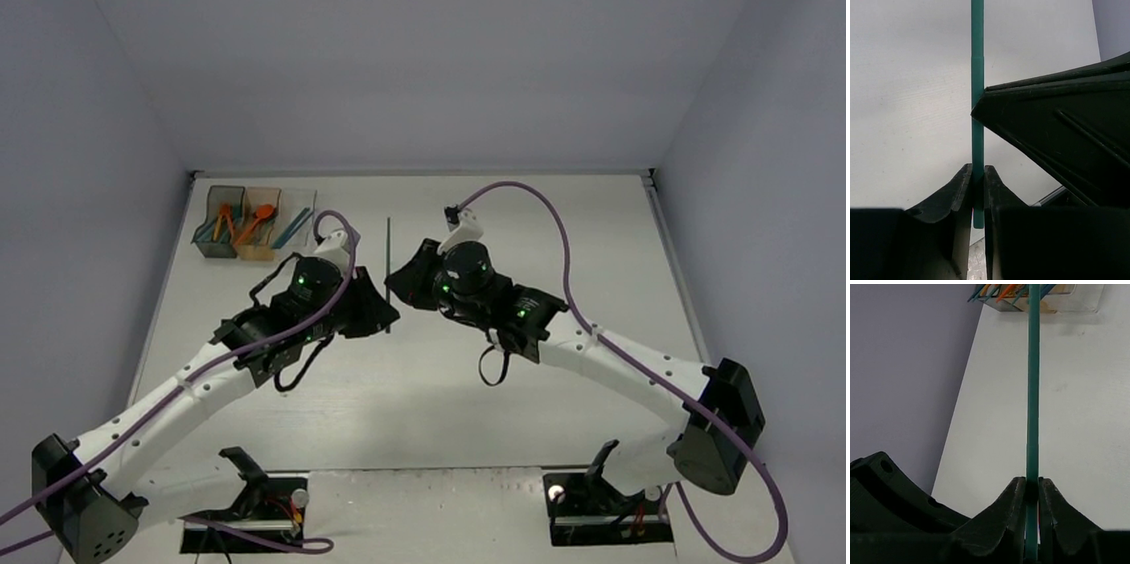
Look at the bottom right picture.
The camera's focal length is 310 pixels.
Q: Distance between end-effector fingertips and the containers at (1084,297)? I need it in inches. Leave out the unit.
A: 15.8
